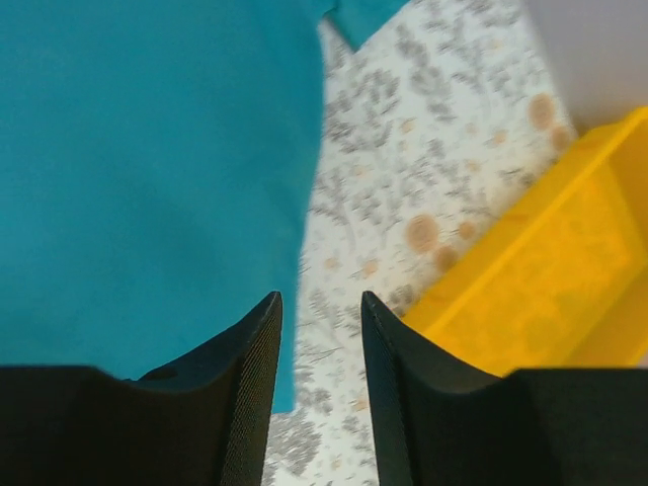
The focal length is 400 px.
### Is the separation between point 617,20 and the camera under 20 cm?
No

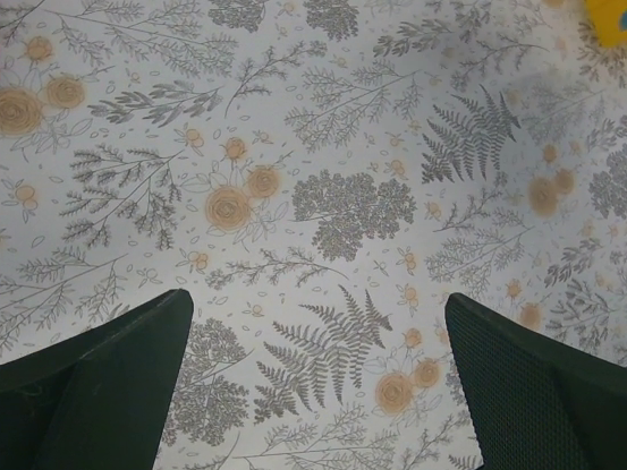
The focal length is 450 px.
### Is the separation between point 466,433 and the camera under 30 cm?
No

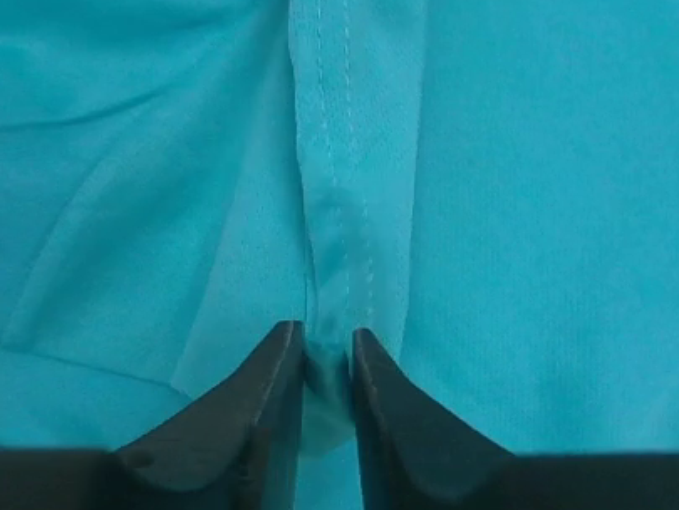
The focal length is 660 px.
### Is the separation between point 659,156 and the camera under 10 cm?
No

